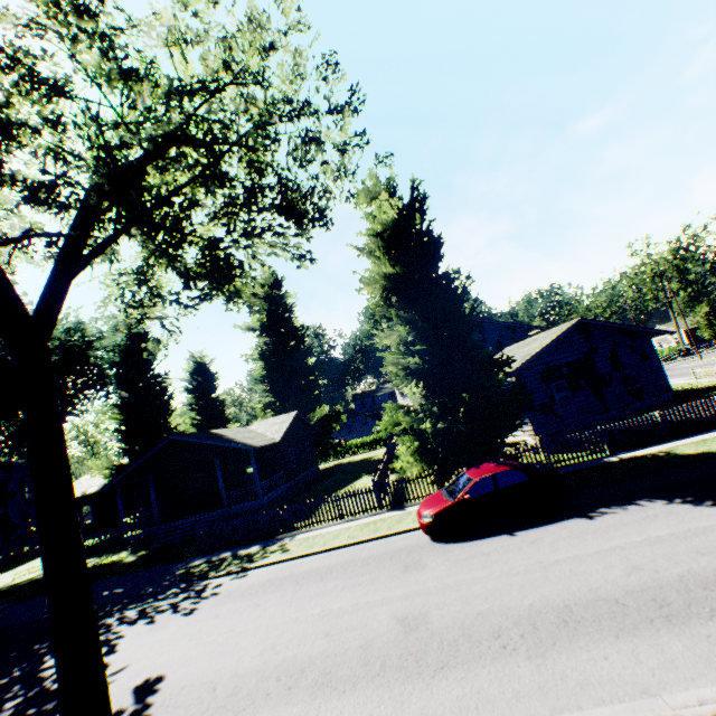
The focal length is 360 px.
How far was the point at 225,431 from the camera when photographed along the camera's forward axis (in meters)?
29.6

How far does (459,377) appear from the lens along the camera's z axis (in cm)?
1524

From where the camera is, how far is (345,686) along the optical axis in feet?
20.7

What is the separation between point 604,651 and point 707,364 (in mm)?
50266

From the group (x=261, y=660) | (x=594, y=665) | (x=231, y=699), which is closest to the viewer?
(x=594, y=665)

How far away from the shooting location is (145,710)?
7.13m

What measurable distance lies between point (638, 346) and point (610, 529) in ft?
57.1

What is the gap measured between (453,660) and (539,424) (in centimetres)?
1570

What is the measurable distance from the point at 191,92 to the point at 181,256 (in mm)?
4735

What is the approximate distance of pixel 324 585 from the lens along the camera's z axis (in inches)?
416

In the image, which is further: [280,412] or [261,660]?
[280,412]

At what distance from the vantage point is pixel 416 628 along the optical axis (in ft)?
24.2

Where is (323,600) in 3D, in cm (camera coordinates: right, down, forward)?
(-92, 655, 969)

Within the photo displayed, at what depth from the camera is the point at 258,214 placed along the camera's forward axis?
6215mm

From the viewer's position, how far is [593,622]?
20.4 ft

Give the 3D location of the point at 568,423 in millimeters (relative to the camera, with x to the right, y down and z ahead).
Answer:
(11698, 3631, 19859)

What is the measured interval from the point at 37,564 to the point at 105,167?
3890 cm

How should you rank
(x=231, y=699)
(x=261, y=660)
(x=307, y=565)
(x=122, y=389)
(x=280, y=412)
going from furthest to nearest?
(x=280, y=412) → (x=122, y=389) → (x=307, y=565) → (x=261, y=660) → (x=231, y=699)

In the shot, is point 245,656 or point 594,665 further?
point 245,656

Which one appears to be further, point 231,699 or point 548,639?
point 231,699

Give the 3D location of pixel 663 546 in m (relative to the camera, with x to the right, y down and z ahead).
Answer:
(6.72, 4.14, 7.86)

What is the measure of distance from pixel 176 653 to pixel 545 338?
2202 cm

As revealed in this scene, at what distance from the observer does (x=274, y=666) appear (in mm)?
7418
